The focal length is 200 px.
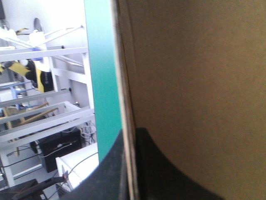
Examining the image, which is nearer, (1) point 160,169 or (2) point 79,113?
(1) point 160,169

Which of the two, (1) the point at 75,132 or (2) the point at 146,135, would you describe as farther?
(1) the point at 75,132

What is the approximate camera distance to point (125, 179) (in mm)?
71

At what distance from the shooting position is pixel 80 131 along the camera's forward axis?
8.087ft

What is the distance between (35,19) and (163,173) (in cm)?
326.4

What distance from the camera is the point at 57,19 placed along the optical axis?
7.872 feet

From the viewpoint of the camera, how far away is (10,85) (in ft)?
12.083

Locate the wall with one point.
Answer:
[199, 83]

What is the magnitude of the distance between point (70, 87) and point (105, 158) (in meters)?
2.832

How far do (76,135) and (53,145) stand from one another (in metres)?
0.272

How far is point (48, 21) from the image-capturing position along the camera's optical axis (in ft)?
8.493

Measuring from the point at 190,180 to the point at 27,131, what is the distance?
1948 mm

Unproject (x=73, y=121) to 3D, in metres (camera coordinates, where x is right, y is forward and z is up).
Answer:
(-0.570, 2.042, -0.310)

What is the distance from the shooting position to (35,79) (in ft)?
10.992

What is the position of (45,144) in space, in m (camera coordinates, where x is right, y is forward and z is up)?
(-0.971, 2.346, -0.618)

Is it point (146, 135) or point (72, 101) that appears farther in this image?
point (72, 101)

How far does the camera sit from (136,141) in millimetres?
101

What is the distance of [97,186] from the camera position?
6.5 cm
